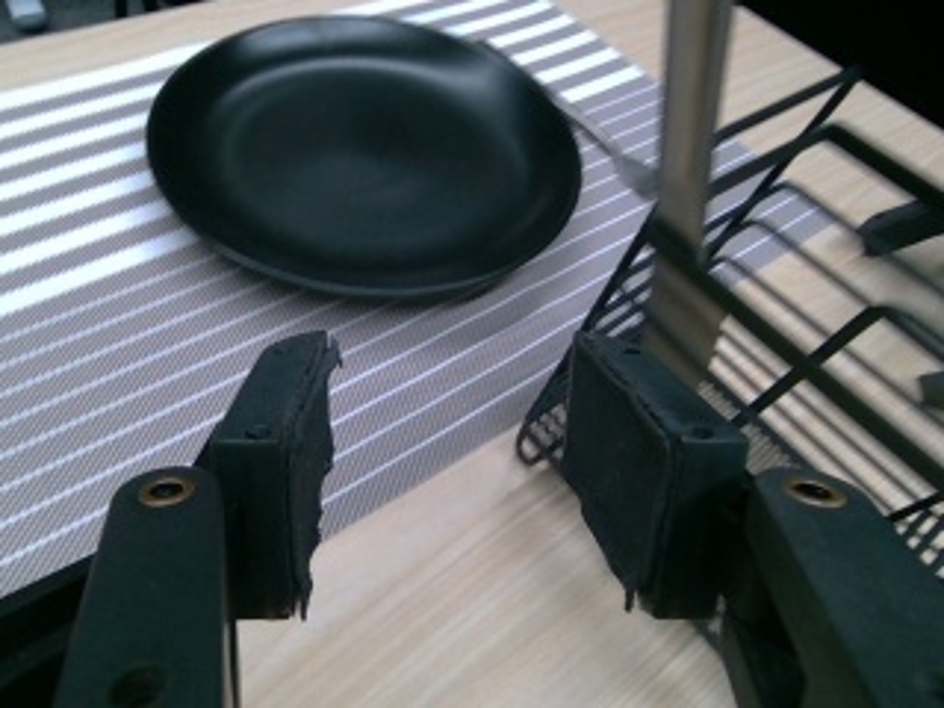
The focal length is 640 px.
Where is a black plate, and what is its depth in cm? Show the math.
Position in the image: (361, 148)
Opposite edges: (148, 157), (576, 157)
Apparent span = 576 - 148 = 428 px
Actual span ≈ 20.4 cm
Distance = focal length * actual span / apparent span = 640 * 20.4 / 428 = 30.5 cm
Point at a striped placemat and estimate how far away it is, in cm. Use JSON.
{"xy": [66, 331], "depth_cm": 26.3}
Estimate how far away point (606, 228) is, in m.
0.331
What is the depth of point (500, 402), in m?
0.266
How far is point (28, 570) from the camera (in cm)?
21.0
